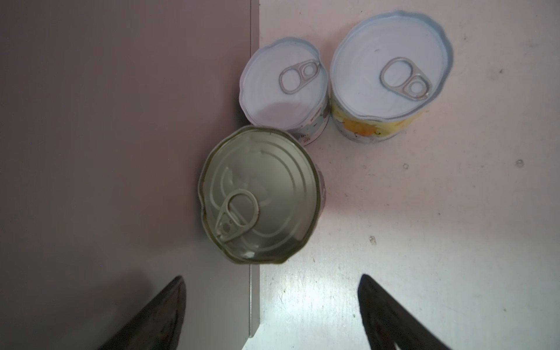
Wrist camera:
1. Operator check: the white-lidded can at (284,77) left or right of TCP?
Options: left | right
right
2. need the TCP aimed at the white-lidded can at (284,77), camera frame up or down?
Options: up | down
up
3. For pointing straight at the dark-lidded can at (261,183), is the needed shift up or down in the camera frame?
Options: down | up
up
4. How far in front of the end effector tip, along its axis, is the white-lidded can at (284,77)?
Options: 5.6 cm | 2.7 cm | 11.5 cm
11.5 cm
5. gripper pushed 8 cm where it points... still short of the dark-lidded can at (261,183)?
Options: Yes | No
No
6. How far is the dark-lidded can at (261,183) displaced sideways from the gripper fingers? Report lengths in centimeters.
left by 0.3 cm
